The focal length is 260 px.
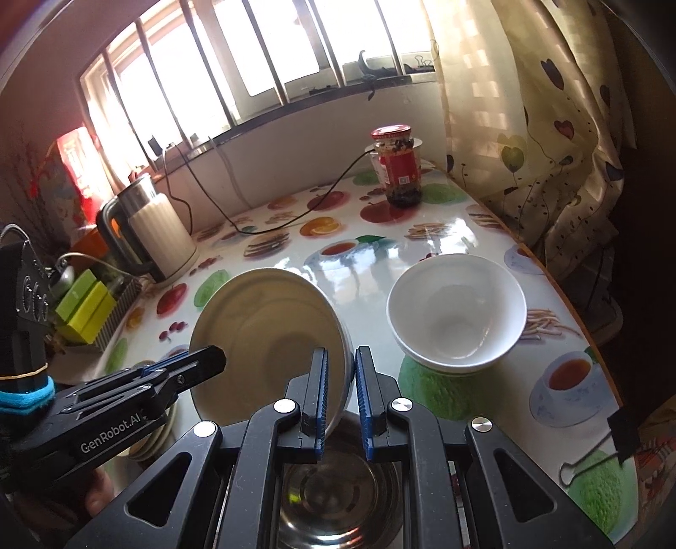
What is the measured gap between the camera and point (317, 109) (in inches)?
19.27

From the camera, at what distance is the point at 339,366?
0.433 feet

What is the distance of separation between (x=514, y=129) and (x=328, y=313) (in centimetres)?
45.9

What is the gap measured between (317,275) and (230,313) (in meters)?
0.196

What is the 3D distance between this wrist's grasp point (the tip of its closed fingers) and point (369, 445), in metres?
0.065

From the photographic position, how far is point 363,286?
30.7 cm

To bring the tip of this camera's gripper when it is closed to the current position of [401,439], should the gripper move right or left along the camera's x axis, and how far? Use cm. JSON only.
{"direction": "right", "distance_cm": 1.8}

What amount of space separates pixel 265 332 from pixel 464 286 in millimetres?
164

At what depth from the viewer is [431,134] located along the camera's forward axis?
0.521 meters

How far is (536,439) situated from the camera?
12.8 cm

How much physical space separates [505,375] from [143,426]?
0.799 feet

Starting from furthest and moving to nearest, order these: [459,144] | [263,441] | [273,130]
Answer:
1. [273,130]
2. [459,144]
3. [263,441]

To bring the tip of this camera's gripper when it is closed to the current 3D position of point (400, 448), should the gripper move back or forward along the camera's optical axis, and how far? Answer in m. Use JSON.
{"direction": "back", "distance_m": 0.064}

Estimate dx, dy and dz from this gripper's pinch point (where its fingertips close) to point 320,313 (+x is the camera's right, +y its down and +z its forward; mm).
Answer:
(-11, -21, 19)

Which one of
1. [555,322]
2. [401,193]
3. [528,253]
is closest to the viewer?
[555,322]

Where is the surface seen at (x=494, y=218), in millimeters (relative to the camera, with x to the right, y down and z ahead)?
(238, -104, 331)

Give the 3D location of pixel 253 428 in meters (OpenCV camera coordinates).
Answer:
(-0.025, 0.042, 0.067)

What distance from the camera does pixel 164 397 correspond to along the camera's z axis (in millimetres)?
96

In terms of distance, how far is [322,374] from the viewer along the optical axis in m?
0.098

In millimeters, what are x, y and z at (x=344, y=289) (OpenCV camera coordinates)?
(8, 3, 314)

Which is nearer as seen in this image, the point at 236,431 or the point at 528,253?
the point at 236,431

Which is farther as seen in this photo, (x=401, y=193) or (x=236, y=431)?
(x=401, y=193)

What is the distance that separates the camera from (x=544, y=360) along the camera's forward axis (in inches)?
6.64

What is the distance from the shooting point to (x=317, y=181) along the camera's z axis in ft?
2.000

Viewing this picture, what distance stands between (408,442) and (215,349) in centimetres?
12.8

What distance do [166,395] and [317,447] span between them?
3.30 inches

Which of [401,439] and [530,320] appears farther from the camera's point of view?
[530,320]
